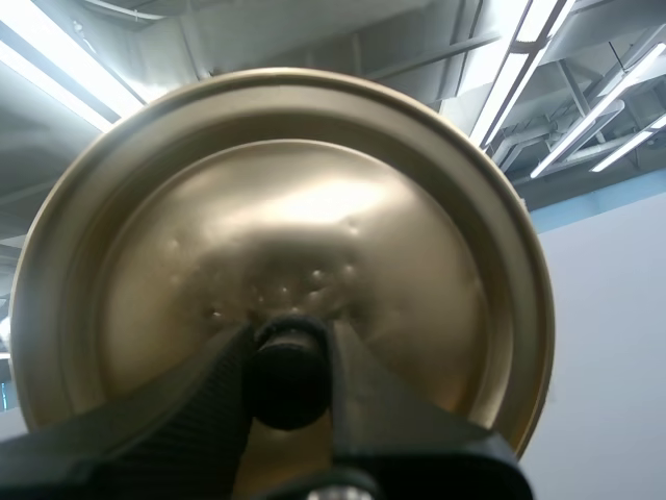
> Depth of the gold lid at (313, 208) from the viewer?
14.0 centimeters
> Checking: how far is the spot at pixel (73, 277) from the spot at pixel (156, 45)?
240.4 centimeters
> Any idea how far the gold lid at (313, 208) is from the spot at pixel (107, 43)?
245.2 centimeters
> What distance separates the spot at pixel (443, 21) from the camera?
230.4 centimeters
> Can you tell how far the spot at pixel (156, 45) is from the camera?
209.9 centimeters
